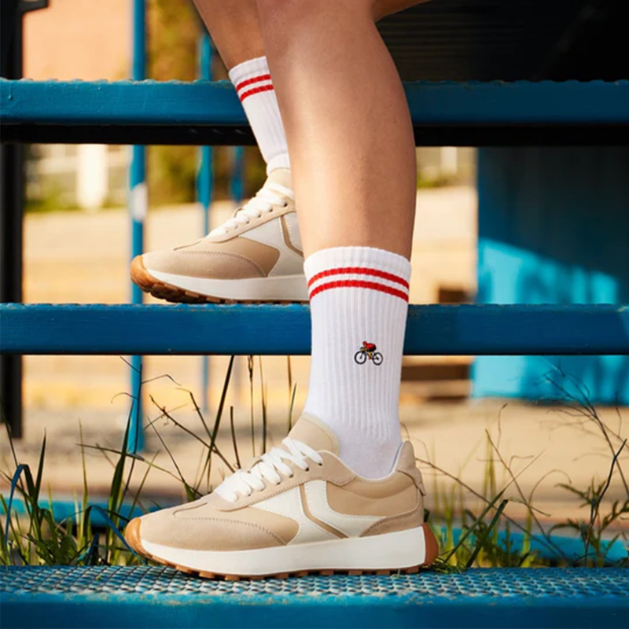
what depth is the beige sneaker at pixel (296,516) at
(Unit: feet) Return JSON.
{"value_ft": 4.8}
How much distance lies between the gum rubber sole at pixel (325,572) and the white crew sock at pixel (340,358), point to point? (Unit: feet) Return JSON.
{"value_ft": 0.6}
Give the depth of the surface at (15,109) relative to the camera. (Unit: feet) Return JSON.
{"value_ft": 5.4}
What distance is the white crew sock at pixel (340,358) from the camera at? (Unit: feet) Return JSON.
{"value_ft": 4.9}
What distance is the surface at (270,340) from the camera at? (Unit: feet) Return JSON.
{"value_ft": 5.1}
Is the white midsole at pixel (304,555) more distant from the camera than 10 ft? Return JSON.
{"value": false}
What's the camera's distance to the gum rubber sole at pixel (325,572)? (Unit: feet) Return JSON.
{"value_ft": 4.9}
